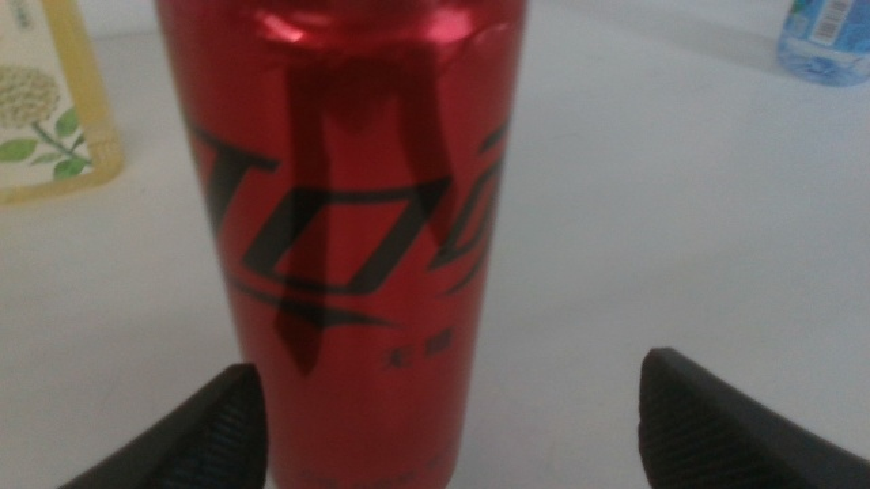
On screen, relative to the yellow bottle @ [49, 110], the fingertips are lower.
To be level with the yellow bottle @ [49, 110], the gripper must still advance 15.4 cm.
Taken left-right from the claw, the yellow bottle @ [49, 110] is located 16.1 cm to the left.
